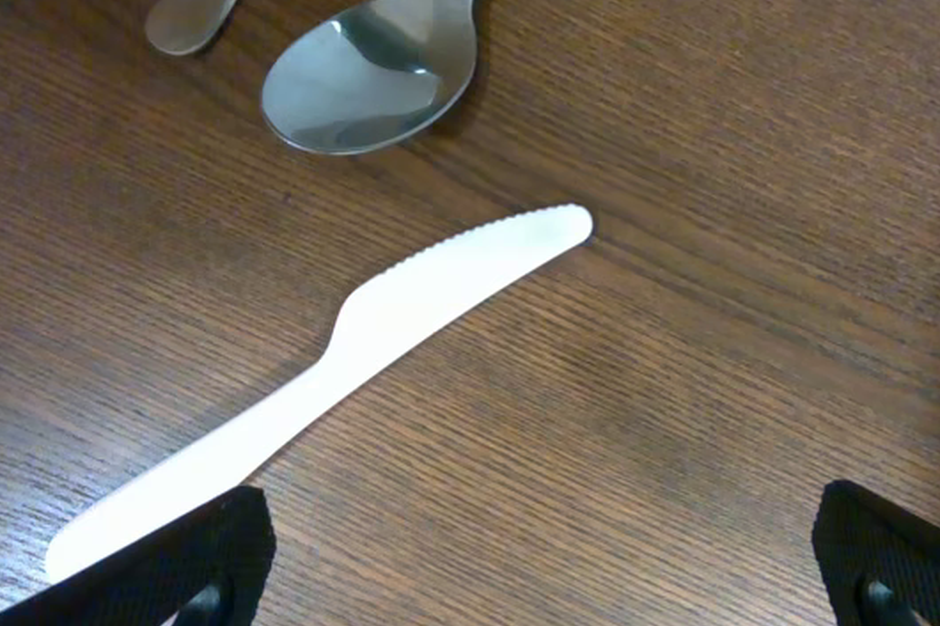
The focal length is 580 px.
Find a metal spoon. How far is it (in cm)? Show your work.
Position in the image: (371, 77)
Opposite edges: (264, 114), (476, 39)
Size in the image = √((476 - 264)² + (114 - 39)²) = 225 px
Physical size ≈ 6.0 cm
Distance from the camera = focal length · physical size / size in the image = 580 · 6.0 / 225 = 15.5 cm
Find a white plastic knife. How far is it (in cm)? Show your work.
Position in the image: (430, 289)
Opposite edges: (46, 563), (551, 207)
Size in the image = √((551 - 46)² + (563 - 207)²) = 618 px
Physical size ≈ 17.1 cm
Distance from the camera = focal length · physical size / size in the image = 580 · 17.1 / 618 = 16.0 cm
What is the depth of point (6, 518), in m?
0.160
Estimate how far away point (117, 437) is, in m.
0.161
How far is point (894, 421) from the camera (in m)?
0.160
